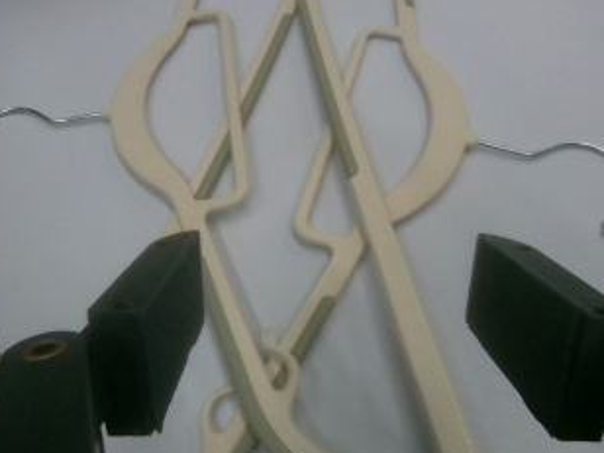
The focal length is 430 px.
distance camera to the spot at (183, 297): 83 millimetres
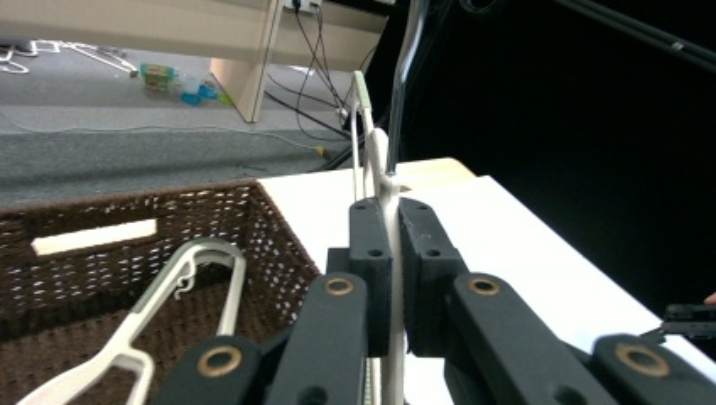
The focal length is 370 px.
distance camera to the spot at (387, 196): 109 millimetres
